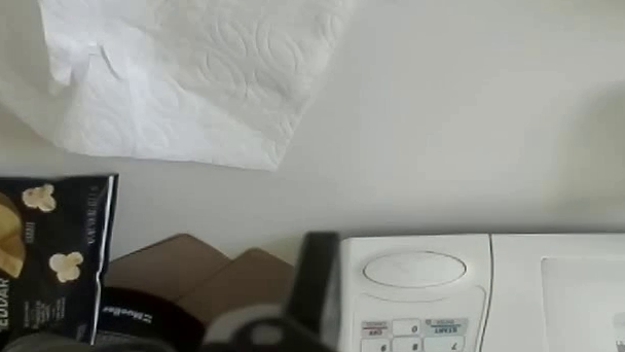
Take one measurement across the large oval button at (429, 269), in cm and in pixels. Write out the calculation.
True span ≈ 6.5 cm
Edges: (363, 269), (466, 269)
Apparent span = 466 - 363 = 103 px
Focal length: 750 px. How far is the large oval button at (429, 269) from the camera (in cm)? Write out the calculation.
Distance = focal length · true span / apparent span = 750 · 6.5 / 103 = 47.3 cm
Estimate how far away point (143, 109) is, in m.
0.421
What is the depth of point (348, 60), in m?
0.404
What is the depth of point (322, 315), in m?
0.127
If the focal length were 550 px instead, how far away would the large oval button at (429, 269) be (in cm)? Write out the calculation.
Distance = focal length · true span / apparent span = 550 · 6.5 / 103 = 34.7 cm
